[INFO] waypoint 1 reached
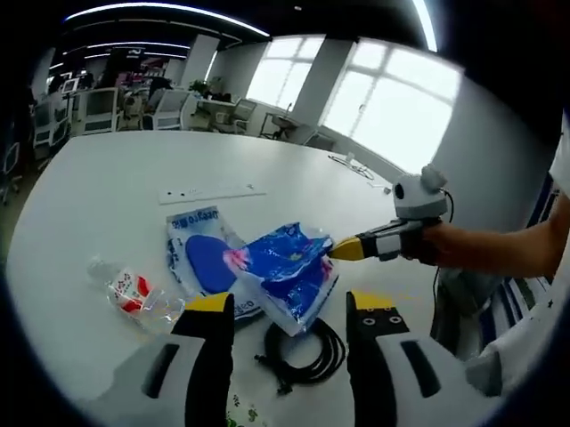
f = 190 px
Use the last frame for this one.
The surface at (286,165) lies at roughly 0.81 m from the camera.
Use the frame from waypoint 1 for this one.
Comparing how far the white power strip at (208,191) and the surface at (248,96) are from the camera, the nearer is the white power strip at (208,191).
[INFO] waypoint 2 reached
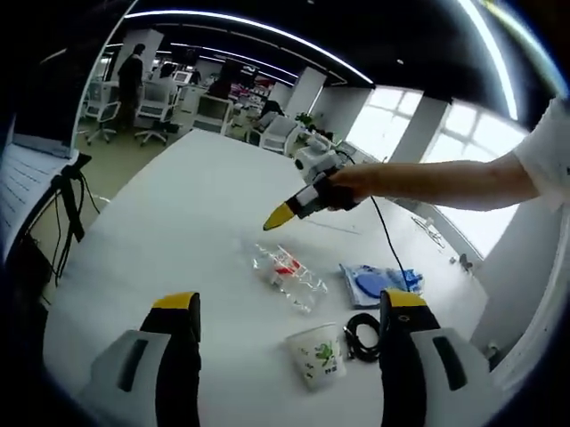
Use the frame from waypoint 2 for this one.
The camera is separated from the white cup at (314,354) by 0.18 m.
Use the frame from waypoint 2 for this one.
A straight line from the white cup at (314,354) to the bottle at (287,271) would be 0.14 m long.
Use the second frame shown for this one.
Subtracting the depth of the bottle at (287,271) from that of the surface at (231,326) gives -0.07 m.
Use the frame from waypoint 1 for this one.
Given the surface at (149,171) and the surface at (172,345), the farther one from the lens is the surface at (149,171).
